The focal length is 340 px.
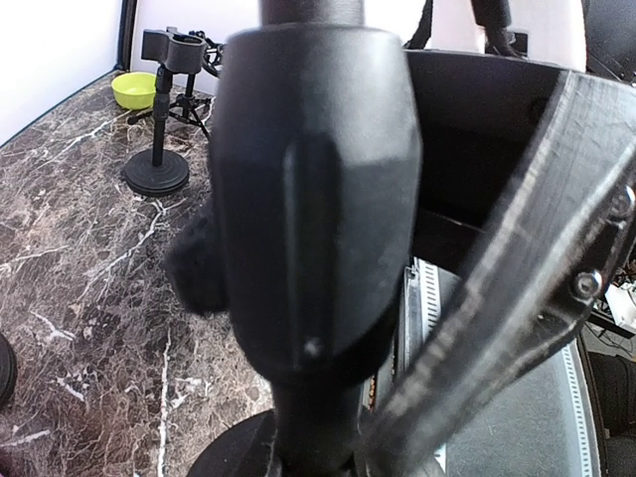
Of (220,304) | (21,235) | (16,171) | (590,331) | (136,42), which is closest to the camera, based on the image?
(220,304)

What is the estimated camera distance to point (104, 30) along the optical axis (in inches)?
24.62

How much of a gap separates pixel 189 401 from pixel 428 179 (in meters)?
0.330

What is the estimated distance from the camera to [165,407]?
0.994ft

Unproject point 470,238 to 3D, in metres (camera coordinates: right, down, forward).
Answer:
(0.048, -0.001, 0.095)

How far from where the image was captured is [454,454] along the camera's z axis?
35.3 cm

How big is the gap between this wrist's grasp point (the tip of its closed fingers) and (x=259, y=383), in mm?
291

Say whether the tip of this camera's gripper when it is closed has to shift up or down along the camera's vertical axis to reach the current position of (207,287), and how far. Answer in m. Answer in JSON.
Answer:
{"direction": "up", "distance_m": 0.045}

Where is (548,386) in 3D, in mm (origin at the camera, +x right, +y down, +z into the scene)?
(433, 265, 475)

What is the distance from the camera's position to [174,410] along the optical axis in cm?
30.4

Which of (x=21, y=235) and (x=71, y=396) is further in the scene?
(x=21, y=235)

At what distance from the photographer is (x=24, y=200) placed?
39.0cm

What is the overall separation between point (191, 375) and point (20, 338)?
21.1 centimetres

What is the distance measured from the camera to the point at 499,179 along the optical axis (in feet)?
0.271

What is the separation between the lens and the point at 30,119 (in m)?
0.511

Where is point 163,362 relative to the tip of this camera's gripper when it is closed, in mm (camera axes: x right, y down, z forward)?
(-163, 80, 242)

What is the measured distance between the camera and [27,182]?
0.410 metres

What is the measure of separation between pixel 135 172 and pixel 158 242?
0.138 m

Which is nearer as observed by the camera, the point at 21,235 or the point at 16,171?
the point at 21,235

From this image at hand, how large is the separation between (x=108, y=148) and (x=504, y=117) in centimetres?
61.7

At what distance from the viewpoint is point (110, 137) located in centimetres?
53.7

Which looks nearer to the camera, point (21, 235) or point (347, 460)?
point (347, 460)

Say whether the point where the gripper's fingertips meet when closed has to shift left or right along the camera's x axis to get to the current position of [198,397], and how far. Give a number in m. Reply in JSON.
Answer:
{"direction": "left", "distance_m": 0.121}

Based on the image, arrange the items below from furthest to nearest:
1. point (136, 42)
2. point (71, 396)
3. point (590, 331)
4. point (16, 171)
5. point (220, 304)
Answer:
point (136, 42) → point (590, 331) → point (16, 171) → point (71, 396) → point (220, 304)

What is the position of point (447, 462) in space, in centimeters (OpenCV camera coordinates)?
(17.4, 28.1, 34.4)

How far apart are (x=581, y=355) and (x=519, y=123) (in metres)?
0.791

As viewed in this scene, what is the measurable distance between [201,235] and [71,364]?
0.357 m
